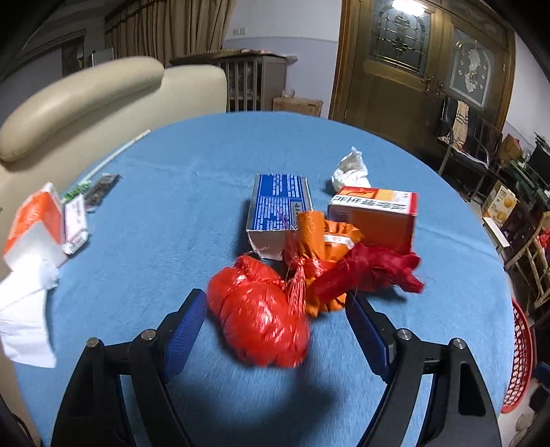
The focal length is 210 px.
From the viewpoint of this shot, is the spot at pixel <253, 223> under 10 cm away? nope
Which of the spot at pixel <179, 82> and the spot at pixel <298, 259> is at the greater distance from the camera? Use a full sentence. As for the spot at pixel <179, 82> and the spot at pixel <298, 259>, the farther away is the spot at pixel <179, 82>.
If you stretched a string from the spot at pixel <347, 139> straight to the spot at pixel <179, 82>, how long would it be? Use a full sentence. Taking depth into account, the spot at pixel <347, 139> and the spot at pixel <179, 82> are 55.4 cm apart.
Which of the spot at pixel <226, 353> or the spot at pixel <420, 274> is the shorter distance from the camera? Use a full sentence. Of the spot at pixel <420, 274> and the spot at pixel <226, 353>, the one nearer the lens is the spot at pixel <226, 353>.
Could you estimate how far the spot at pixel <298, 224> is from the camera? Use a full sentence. The camera is separated from the spot at pixel <298, 224> by 13.7 cm.
